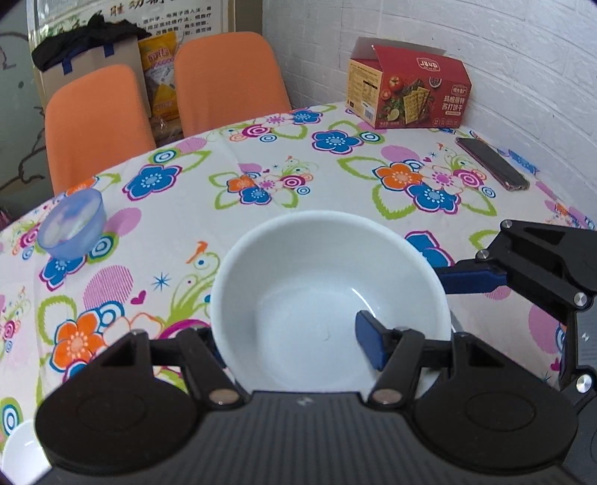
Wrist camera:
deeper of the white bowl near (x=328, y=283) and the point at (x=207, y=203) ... the point at (x=207, y=203)
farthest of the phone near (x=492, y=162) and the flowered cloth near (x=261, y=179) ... the phone
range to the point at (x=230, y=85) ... 75.5cm
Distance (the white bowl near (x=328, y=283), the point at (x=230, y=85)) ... 85.4cm
